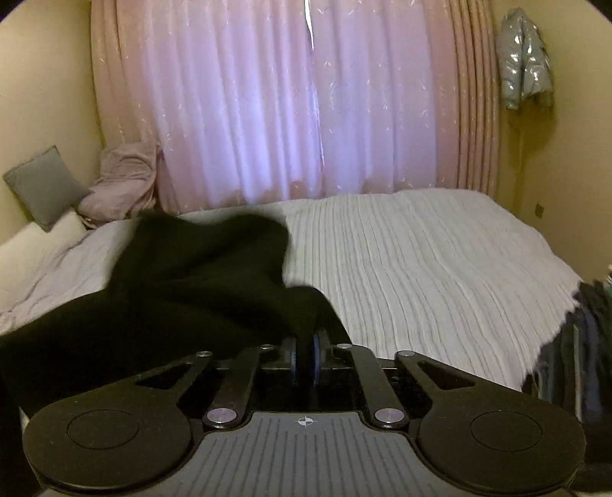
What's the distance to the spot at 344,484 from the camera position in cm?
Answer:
Looks like 4.0 cm.
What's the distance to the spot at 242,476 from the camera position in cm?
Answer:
Looks like 4.1 cm.
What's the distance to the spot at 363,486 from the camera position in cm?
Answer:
Looks like 4.0 cm.
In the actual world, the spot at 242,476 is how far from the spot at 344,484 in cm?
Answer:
That's roughly 1.9 cm.
